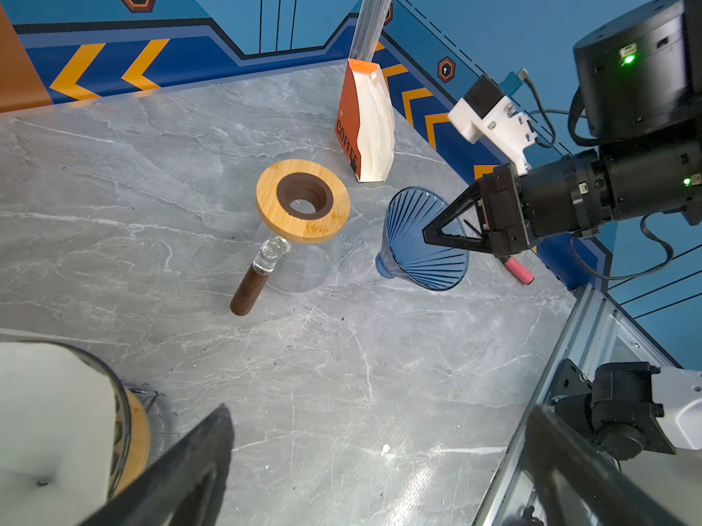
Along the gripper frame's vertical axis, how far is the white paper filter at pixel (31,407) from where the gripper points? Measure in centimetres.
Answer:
down 4.9
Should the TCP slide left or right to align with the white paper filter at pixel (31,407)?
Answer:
left
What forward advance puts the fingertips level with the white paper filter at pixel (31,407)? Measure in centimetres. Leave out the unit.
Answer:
4.5
